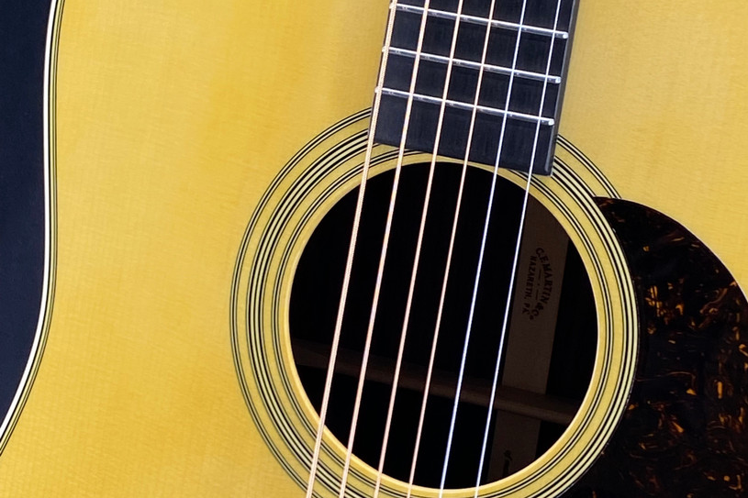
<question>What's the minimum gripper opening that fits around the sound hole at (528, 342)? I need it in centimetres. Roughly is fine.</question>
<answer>11 centimetres.</answer>
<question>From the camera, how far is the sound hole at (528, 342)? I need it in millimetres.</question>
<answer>509 millimetres.</answer>
